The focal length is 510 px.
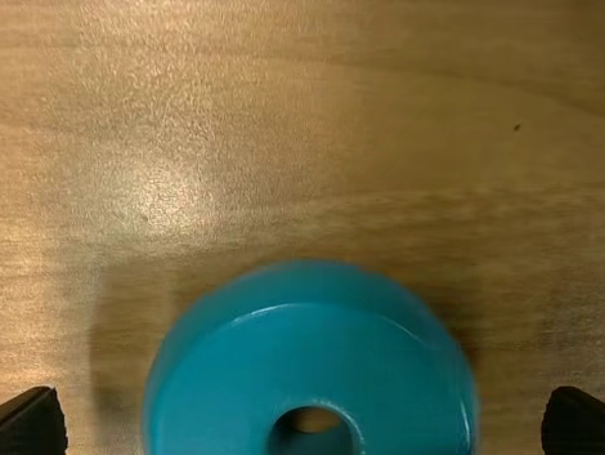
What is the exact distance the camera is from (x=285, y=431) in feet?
0.329

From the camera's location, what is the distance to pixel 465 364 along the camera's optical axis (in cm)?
9.1

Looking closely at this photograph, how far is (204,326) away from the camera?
84mm

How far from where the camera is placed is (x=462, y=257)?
100 millimetres

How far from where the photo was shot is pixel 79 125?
9.4 cm

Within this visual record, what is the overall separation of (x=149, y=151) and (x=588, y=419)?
0.279 ft

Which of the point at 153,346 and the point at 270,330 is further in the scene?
the point at 153,346

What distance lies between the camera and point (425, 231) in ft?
0.325

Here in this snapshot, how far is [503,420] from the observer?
0.107 meters

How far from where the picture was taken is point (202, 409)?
3.29 inches

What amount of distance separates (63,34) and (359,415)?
0.086m

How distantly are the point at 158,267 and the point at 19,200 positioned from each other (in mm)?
30

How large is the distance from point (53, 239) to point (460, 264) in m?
0.081

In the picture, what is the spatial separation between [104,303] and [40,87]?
0.043 m

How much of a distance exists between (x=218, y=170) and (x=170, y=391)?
0.134 ft

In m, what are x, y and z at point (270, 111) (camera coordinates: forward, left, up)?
(0.094, 0.006, 0.021)

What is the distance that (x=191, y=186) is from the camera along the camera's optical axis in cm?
9.7

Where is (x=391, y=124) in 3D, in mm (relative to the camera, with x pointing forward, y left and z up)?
(95, -17, 19)

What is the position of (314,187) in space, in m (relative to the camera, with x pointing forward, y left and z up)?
(0.097, -0.002, 0.008)
